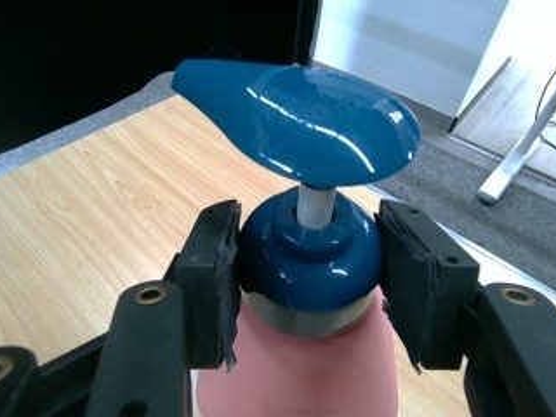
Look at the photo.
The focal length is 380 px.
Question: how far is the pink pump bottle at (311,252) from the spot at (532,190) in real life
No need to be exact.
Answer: 63 inches

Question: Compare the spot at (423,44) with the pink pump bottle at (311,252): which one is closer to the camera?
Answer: the pink pump bottle at (311,252)

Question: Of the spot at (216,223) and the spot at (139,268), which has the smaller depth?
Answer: the spot at (216,223)

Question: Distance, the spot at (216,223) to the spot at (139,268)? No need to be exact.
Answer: 12 inches

